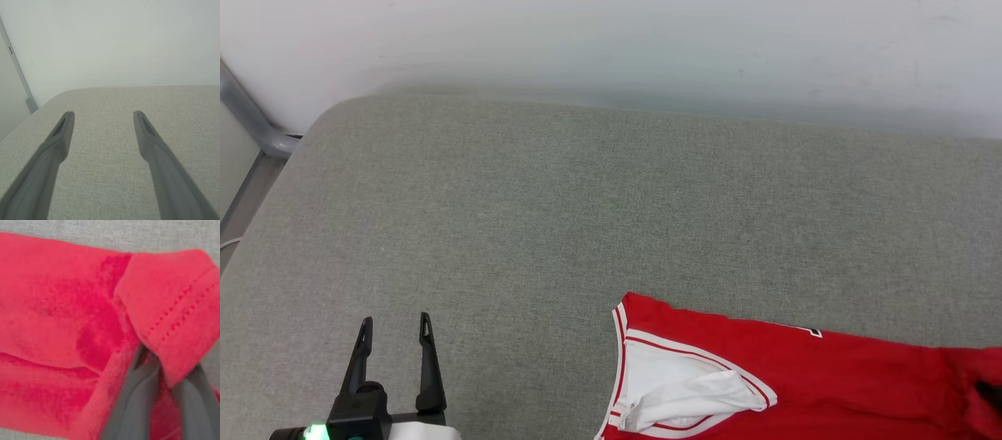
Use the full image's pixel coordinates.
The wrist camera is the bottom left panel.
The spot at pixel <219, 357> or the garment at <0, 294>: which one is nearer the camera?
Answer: The spot at pixel <219, 357>.
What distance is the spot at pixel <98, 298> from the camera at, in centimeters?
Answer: 16.1 centimeters.
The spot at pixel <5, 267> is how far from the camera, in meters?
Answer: 0.189 meters.
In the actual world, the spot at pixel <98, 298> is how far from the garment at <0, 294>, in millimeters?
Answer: 77 millimeters.
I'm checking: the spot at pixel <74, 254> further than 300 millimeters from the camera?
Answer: No.
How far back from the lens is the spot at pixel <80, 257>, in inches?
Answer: 6.6 inches.
